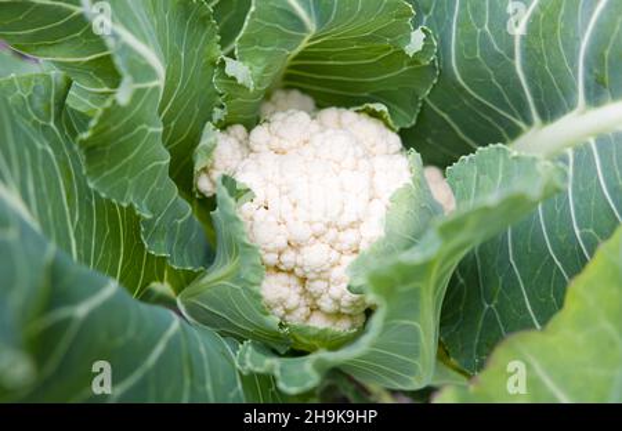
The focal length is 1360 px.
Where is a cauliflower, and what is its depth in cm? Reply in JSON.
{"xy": [311, 202], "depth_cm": 80.2}
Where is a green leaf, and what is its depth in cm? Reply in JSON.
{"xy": [420, 279], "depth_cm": 69.0}
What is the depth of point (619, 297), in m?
0.664
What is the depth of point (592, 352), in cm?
66.8
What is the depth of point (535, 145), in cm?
86.9
